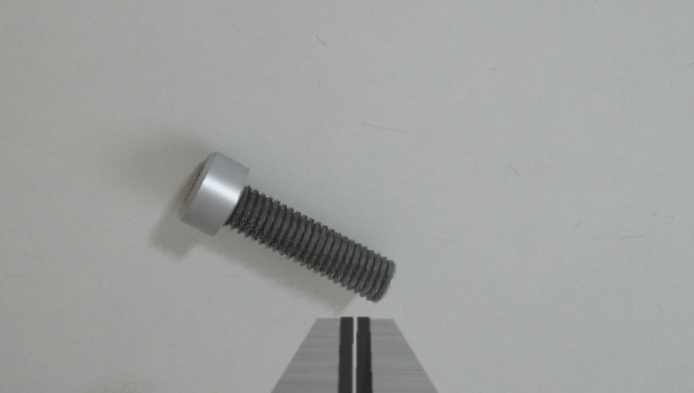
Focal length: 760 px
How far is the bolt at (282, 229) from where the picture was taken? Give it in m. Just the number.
0.241
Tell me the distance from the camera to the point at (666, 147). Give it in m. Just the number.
0.239
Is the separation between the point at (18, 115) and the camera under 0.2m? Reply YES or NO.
NO
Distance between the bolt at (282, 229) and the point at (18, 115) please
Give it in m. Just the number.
0.092
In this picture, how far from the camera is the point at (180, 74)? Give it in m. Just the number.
0.235
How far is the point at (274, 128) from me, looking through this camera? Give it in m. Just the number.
0.242
